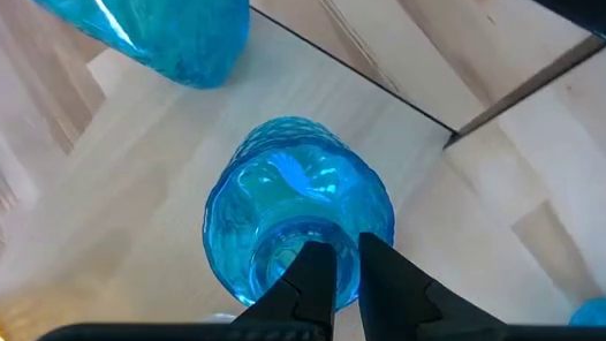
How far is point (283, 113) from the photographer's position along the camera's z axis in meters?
0.23

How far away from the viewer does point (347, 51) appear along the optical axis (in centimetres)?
27.9

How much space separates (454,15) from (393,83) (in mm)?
67

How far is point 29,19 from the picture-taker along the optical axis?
316mm

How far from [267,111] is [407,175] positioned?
9.4 cm

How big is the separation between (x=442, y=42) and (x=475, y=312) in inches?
9.93

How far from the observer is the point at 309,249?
9.3cm

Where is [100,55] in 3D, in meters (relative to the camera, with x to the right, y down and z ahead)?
(-0.161, -0.091, 0.304)

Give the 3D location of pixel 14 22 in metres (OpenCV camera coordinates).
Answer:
(-0.237, -0.122, 0.317)

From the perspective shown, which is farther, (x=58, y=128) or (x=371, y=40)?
(x=58, y=128)

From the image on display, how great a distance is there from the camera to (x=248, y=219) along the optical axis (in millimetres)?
110

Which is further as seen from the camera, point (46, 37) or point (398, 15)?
point (46, 37)

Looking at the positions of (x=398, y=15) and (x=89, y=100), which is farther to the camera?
(x=89, y=100)

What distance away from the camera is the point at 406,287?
7.0cm

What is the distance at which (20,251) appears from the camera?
0.804 ft

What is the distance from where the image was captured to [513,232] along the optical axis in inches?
9.92

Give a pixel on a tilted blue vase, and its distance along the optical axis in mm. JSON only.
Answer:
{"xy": [295, 210], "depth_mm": 107}

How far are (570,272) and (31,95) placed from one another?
1.403 feet
